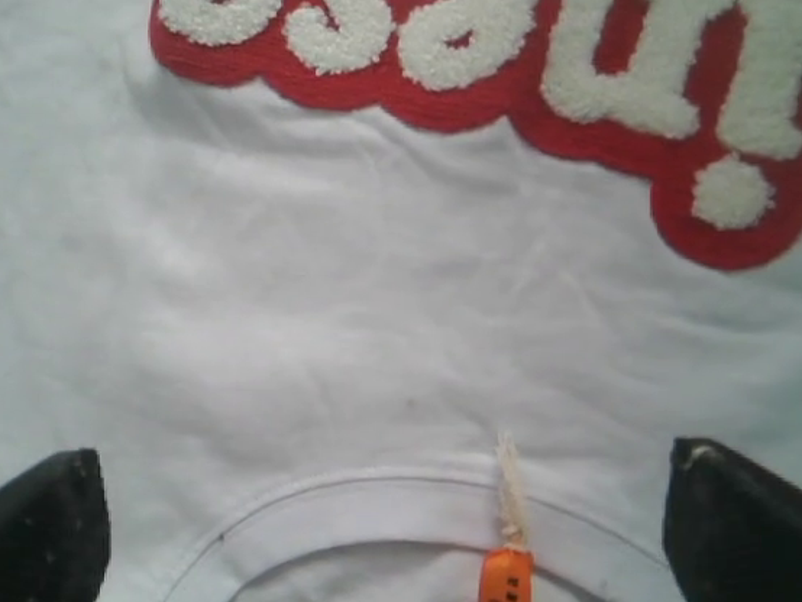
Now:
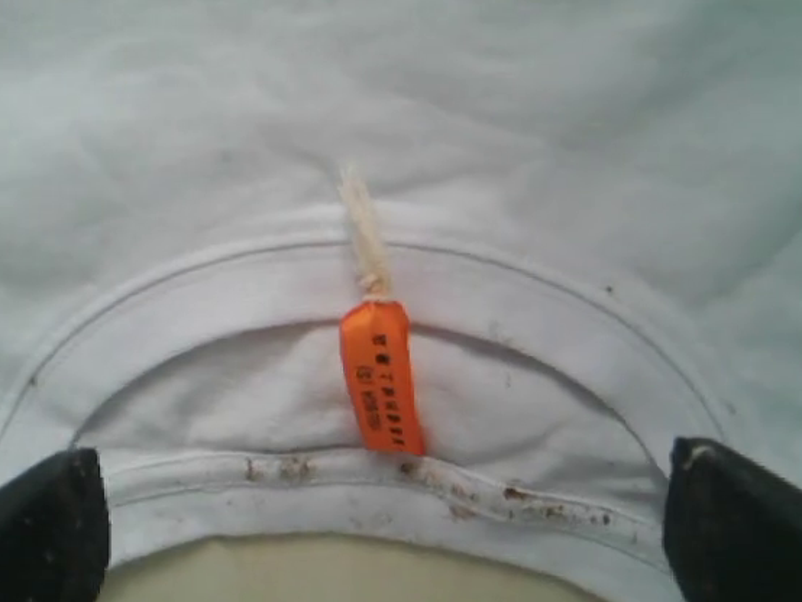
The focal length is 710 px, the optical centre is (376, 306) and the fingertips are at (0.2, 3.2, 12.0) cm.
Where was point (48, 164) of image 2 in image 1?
[278, 380]
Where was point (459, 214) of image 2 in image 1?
[587, 487]
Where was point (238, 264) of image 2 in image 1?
[402, 484]
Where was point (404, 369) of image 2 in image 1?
out of view
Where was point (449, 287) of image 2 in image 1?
[570, 544]
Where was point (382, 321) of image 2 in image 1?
[518, 567]
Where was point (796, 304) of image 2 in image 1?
out of view
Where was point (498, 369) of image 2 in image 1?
out of view
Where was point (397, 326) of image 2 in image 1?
[527, 572]
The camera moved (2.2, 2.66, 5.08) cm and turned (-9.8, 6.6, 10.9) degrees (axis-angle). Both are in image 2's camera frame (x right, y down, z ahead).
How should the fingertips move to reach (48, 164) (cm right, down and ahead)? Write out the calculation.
Same point in image 1: (278, 380)
Lens distortion: small
With the camera's turn undone = (278, 380) rotated by (9.8, -6.6, -10.9) degrees = (199, 284)
Shift in x = 199 - 48 = 151 px
Pixels from centre = 199 - 376 = -177 px
Depth = (focal length * move right - pixels from centre * move ahead) / shift = (710 * 2.2 - (-177) * 5.08) / 151 = (1562 - (-899.16)) / 151 = 2461.16 / 151 = 16.3 cm
Right of the camera = (x - centre x) * depth / focal length = (48 - 376) * 16.3 / 710 = -7.5 cm
Down from the camera = (y - centre y) * depth / focal length = (164 - 306) * 16.3 / 710 = -3.3 cm
Offset = (right, down, depth) - fingertips = (-7.5, -3.3, 16.3) - (0.2, 3.2, 12.0) = (-7.7, -6.5, 4.3) cm
Between the fingers? no
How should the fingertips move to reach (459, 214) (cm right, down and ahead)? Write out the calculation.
Same point in image 1: (587, 487)
Lens distortion: small
With the camera's turn undone = (587, 487) rotated by (9.8, -6.6, -10.9) degrees = (514, 326)
Shift in y = 326 - 214 = 112 px
Pixels from centre = 326 - 306 = 20 px
Depth = (focal length * move down - pixels from centre * move ahead) / shift = (710 * 2.66 - 20 * 5.08) / 112 = (1888.6 - 101.6) / 112 = 1787 / 112 = 16.0 cm
Right of the camera = (x - centre x) * depth / focal length = (459 - 376) * 16.0 / 710 = 1.9 cm
Down from the camera = (y - centre y) * depth / focal length = (214 - 306) * 16.0 / 710 = -2.1 cm
Offset = (right, down, depth) - fingertips = (1.9, -2.1, 16.0) - (0.2, 3.2, 12.0) = (1.7, -5.3, 4.0) cm
Between the fingers? no
